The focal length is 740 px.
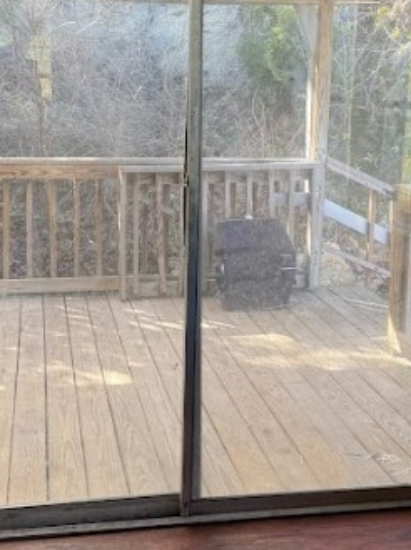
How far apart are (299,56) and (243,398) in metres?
1.18

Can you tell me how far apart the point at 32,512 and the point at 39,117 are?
128 centimetres

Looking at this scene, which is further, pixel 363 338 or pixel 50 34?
pixel 363 338

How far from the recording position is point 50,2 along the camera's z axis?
2155 millimetres

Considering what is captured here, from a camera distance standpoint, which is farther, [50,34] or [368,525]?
[368,525]

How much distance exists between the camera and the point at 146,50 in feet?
7.31

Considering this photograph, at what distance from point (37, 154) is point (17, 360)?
705 millimetres

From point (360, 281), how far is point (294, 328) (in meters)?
0.28

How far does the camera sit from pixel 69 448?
261 cm

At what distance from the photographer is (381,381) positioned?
2.72m

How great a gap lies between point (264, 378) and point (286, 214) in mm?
592

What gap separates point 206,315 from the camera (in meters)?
2.47

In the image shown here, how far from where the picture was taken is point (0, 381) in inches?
99.5

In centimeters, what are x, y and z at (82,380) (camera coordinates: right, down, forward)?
(-42, 35, 258)

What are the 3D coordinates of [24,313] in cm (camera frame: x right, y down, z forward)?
(-59, 12, 245)

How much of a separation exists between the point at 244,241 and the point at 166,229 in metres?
0.26

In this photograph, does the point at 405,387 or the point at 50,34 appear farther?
the point at 405,387

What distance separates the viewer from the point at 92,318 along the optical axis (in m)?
2.50

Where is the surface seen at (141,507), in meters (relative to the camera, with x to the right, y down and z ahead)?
(-0.22, 0.77, 2.57)

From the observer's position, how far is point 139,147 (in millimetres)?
2302

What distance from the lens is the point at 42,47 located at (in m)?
2.19
